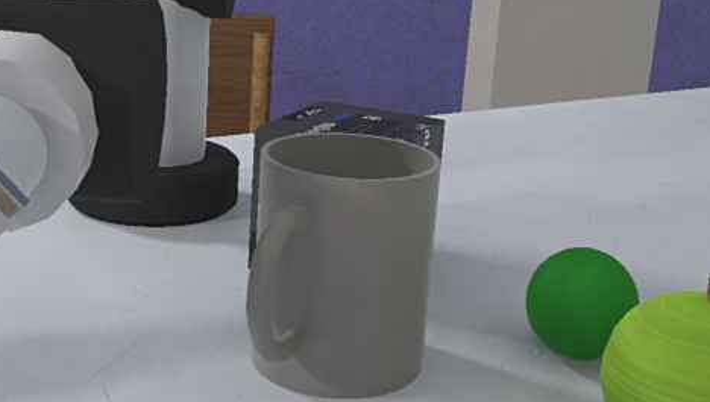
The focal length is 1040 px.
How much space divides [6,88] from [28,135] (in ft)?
0.077

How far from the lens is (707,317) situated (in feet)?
1.371

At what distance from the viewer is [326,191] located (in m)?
0.451

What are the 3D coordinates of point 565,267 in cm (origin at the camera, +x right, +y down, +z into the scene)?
(10.4, 3.3, 51.6)

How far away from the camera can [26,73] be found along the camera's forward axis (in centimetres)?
37.3

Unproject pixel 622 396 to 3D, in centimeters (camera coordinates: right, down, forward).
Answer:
(10.8, 7.9, 42.5)

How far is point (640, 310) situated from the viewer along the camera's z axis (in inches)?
17.20

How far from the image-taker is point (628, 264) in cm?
67.7

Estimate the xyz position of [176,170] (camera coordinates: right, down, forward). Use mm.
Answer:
(-117, -20, 685)

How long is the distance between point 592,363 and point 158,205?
0.967 ft

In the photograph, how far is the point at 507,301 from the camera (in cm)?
60.4

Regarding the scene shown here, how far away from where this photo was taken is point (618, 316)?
1.666ft

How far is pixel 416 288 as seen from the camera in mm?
481

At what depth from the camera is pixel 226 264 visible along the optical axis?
62.7cm
